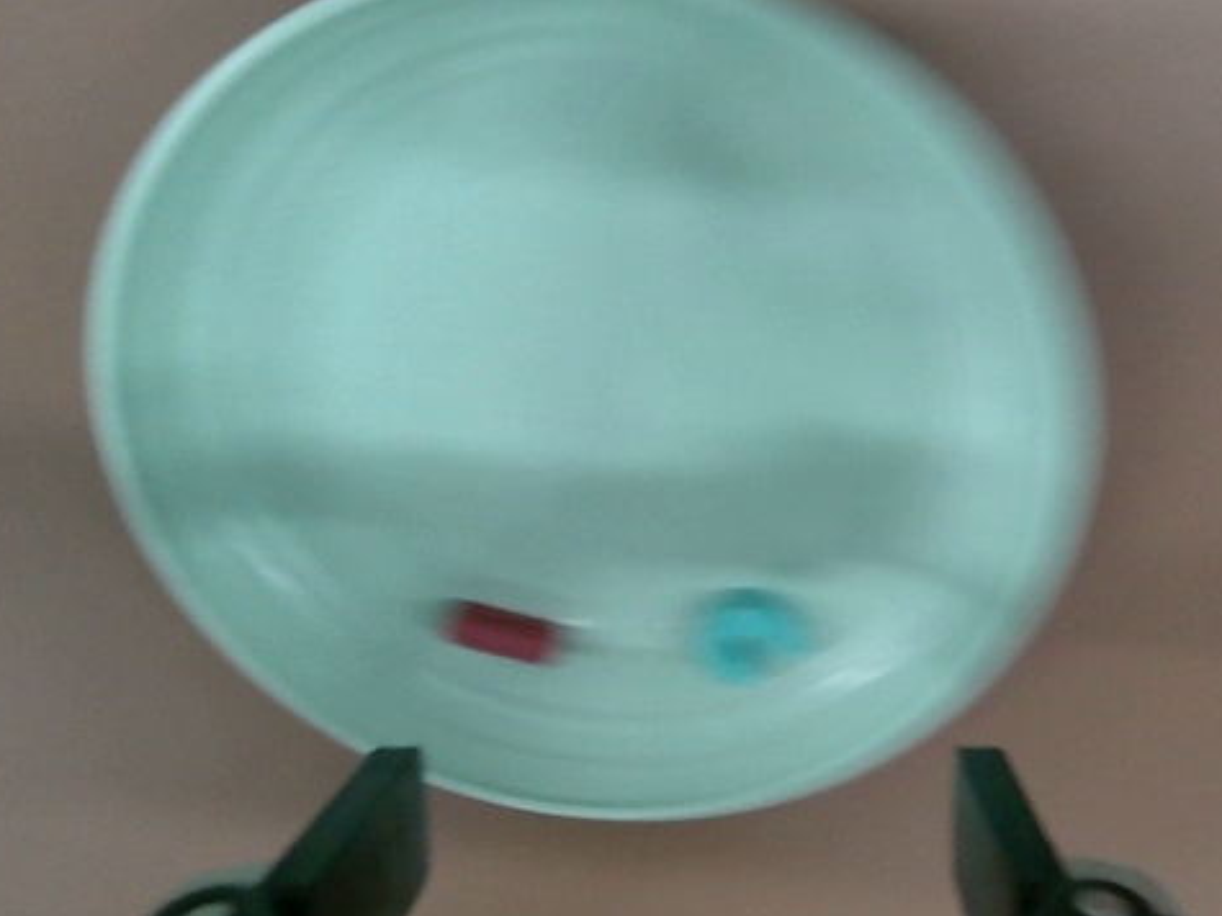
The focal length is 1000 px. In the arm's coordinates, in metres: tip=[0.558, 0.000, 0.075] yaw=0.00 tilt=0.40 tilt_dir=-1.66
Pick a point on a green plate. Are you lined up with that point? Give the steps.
Green plate: at (577, 286)
Where the gripper would land: (720, 504)
Error right in the picture ~ -0.028 m
Error up in the picture ~ 0.054 m
Picture right, in the arm's axes = (cos(yaw), sin(yaw)) = (cos(0.00), sin(0.00)) = (1.000, 0.000)
Picture up, in the arm's axes = (-sin(yaw), cos(yaw)) = (0.000, 1.000)
Move = error right * picture right + error up * picture up = -0.028 * (1.000, 0.000) + 0.054 * (0.000, 1.000) = (-0.028, 0.054) m
Target = tip + move = (0.558, 0.000) + (-0.028, 0.054) = (0.530, 0.054) m
Distance to move = sqrt((-0.028)**2 + 0.054**2) = 0.061 m
Lined up (within 0.02 m)? 0.061 >= 0.02, so no
